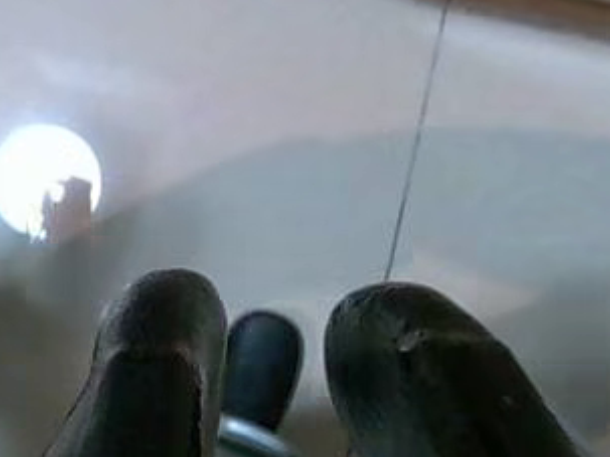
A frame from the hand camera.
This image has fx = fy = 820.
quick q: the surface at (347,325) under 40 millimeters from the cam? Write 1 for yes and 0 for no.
0
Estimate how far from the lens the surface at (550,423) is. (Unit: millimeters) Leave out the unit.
71
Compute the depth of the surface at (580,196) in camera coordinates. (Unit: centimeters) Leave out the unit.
67.2
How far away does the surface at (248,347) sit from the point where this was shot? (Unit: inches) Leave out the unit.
24.9
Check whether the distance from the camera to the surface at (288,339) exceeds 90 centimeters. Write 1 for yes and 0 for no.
0
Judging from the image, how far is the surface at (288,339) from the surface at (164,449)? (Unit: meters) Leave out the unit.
0.584
